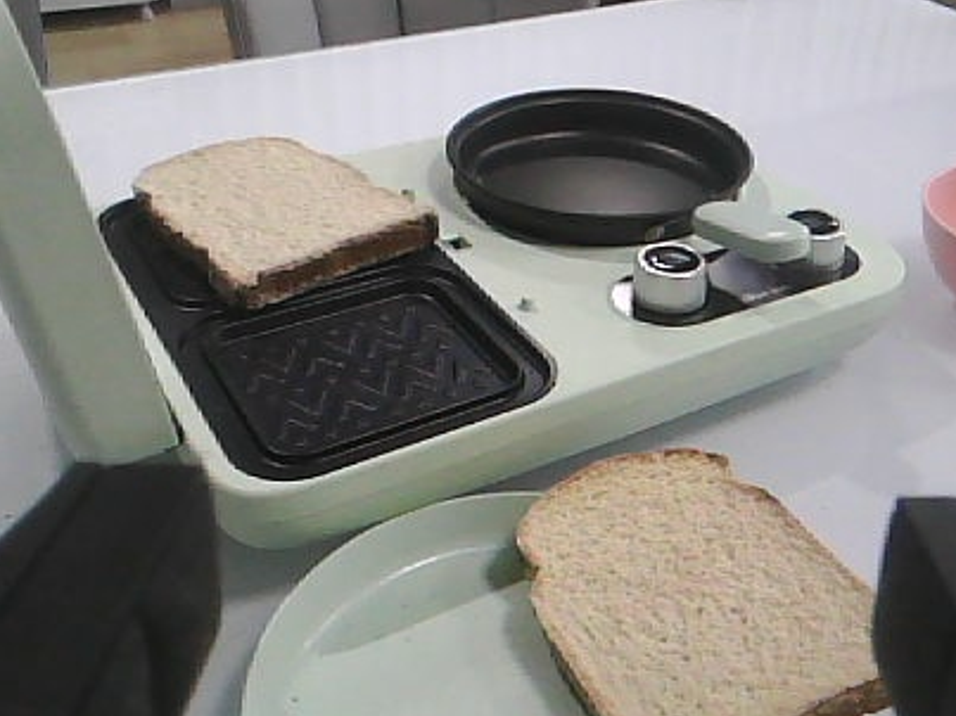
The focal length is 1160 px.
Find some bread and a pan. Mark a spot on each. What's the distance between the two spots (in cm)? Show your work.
Bread: at (705, 624), depth: about 40.2 cm
Pan: at (563, 167), depth: about 65.6 cm
Difference in the image plane: about 19.0 cm
Depth difference = 65.6 - 40.2 = 25.4 cm
Distance = sqrt(difference in the image plane^2 + depth difference^2) = sqrt(19.0^2 + 25.4^2) = 31.7 cm
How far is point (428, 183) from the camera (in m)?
0.621
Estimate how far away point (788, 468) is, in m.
0.520
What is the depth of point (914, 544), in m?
0.099
